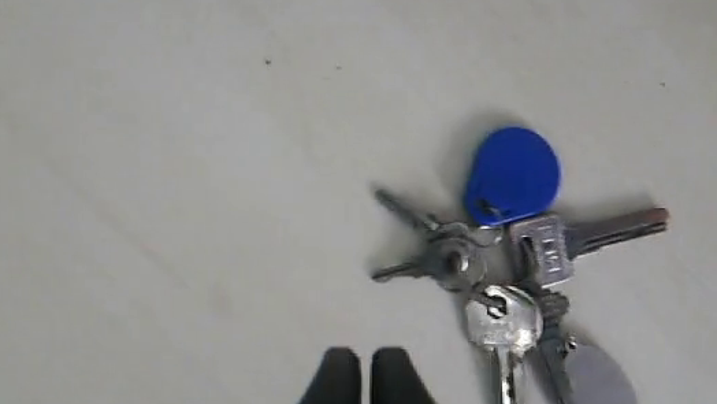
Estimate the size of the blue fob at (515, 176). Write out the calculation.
Physical size: about 3.4 cm
Opposite edges: (502, 224), (529, 130)
Size in pixels = sqrt((529 - 502)^2 + (224 - 130)^2) = 98 px
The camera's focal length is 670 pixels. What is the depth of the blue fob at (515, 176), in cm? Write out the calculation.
Depth = focal length * physical size / size in pixels = 670 * 3.4 / 98 = 23.2 cm
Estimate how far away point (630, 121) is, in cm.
24.4
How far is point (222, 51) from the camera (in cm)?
22.0
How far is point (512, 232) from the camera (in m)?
0.23
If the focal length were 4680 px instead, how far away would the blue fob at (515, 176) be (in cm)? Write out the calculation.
Depth = focal length * physical size / size in pixels = 4680 * 3.4 / 98 = 162.4 cm
